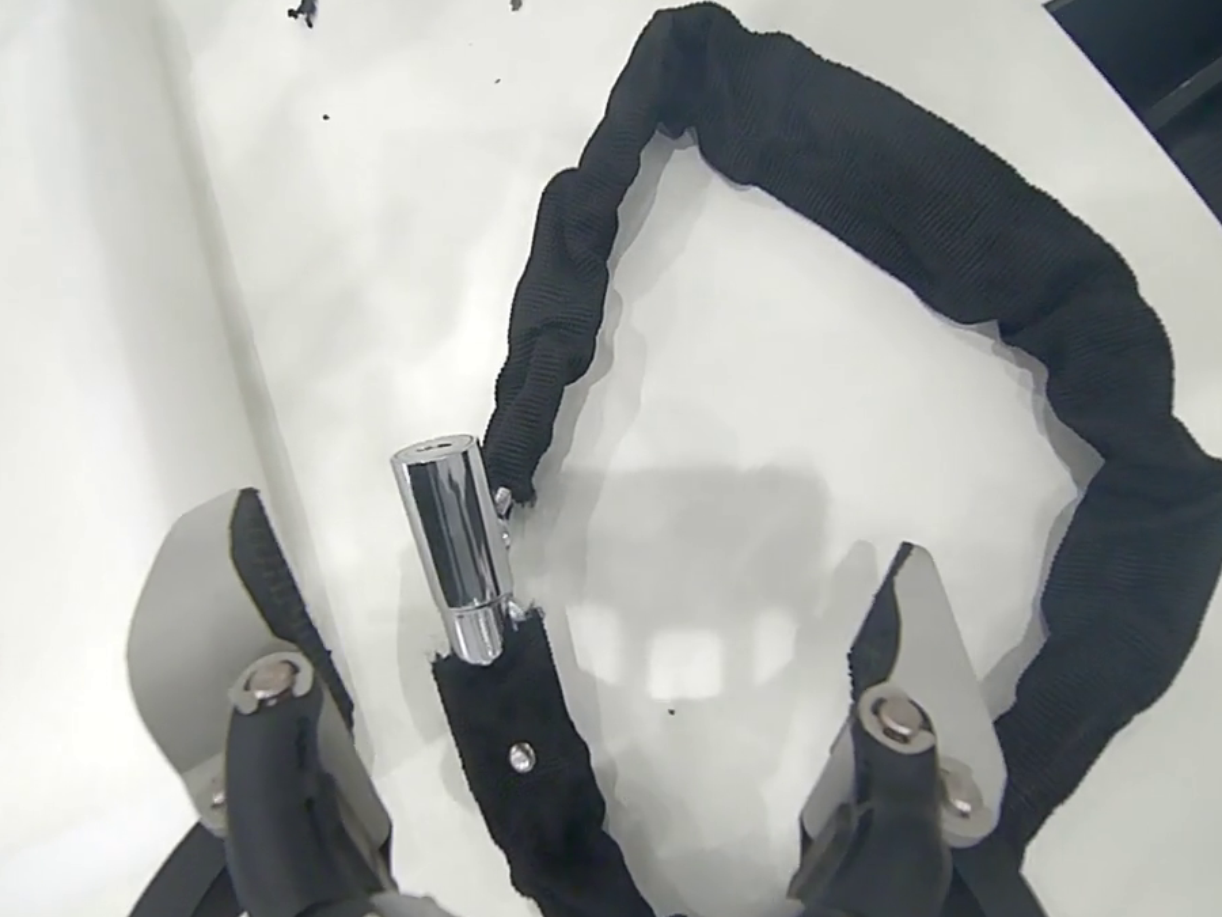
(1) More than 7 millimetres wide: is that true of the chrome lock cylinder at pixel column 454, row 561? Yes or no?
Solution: yes
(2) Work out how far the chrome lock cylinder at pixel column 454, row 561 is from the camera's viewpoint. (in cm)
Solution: 13.6 centimetres
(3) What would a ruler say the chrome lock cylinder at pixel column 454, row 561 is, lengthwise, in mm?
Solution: 48 millimetres
